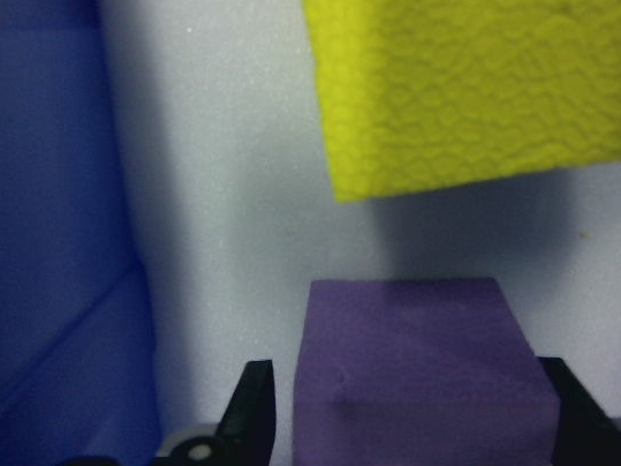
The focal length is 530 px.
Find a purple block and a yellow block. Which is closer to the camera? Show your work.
Purple block: at (421, 375), depth: about 12.1 cm
Yellow block: at (472, 51), depth: about 9.2 cm
Comparison: 9.2 < 12.1
Closer: yellow block
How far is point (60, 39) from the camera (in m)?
0.133
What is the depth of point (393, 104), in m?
0.094
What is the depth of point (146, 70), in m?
0.153
